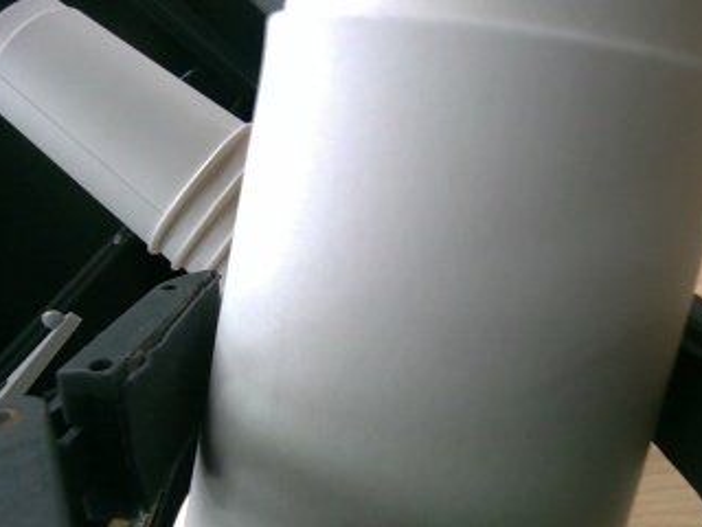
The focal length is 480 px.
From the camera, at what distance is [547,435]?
6.0cm

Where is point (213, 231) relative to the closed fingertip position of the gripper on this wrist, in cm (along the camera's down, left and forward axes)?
(-2.2, 8.0, 12.2)

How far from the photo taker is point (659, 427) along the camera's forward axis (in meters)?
0.077

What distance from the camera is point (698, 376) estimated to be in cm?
6.8

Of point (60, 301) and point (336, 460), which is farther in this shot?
point (60, 301)

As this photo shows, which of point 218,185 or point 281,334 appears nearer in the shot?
point 281,334

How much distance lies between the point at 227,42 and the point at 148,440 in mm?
1725

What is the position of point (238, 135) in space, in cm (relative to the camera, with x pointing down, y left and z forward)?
(-6.4, 5.6, 23.9)

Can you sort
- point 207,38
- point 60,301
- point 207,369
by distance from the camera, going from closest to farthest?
1. point 207,369
2. point 60,301
3. point 207,38

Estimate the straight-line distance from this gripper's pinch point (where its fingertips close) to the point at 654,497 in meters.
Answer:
0.178

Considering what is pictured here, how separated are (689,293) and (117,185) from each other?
0.237 meters

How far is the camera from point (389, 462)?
0.061m

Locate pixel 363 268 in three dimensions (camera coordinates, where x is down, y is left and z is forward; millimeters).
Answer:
(1, -2, 58)

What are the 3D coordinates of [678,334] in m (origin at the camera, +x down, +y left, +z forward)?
(0.010, -0.048, 0.067)

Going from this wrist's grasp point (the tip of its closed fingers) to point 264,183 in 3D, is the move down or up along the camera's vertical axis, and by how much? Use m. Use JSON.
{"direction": "up", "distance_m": 0.018}

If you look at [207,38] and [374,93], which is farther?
[207,38]

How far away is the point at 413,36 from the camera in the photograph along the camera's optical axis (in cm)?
5.2

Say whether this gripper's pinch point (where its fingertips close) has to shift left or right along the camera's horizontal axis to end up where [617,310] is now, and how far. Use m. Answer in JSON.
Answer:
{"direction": "right", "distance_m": 0.019}

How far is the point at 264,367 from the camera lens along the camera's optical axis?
0.066m

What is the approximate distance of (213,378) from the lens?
77 millimetres

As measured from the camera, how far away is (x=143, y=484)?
6.6 centimetres

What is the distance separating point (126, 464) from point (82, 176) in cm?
21.6

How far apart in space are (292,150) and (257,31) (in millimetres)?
1765

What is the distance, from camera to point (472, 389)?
0.188 ft

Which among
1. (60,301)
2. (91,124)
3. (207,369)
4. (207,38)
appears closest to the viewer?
(207,369)
